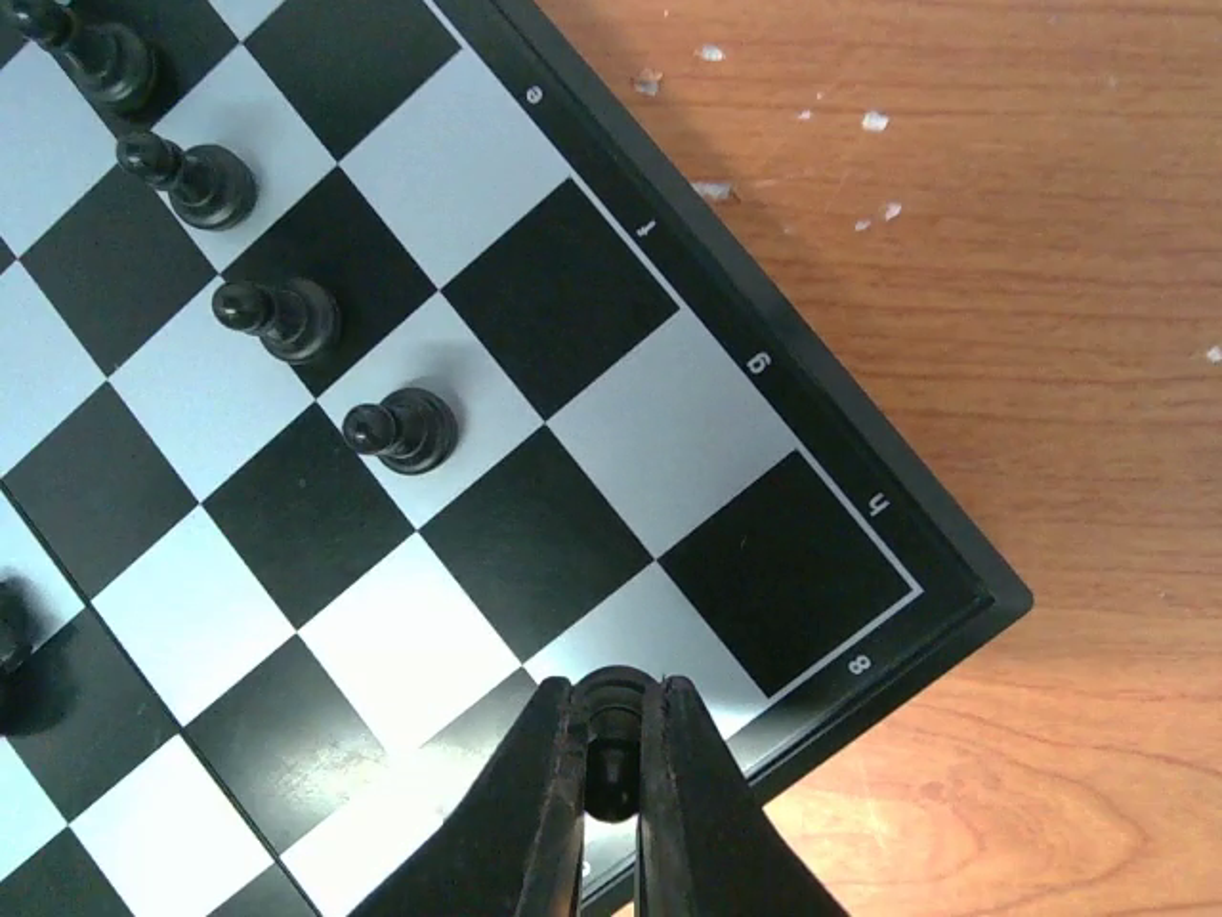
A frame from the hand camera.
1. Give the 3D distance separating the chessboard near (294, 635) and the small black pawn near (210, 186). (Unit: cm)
Around 8.4 cm
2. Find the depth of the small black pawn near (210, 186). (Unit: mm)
Around 134 mm
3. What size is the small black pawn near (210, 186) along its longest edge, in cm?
Around 2.2 cm
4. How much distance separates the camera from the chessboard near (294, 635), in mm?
Around 143 mm
